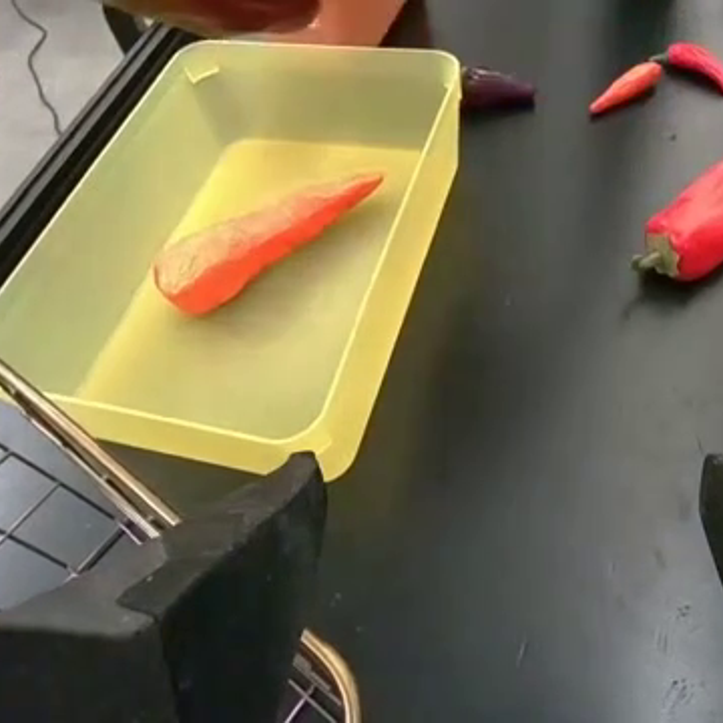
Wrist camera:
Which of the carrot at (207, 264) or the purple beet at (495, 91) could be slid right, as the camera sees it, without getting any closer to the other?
the purple beet
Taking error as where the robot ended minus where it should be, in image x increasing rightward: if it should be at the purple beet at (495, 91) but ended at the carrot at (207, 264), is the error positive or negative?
negative
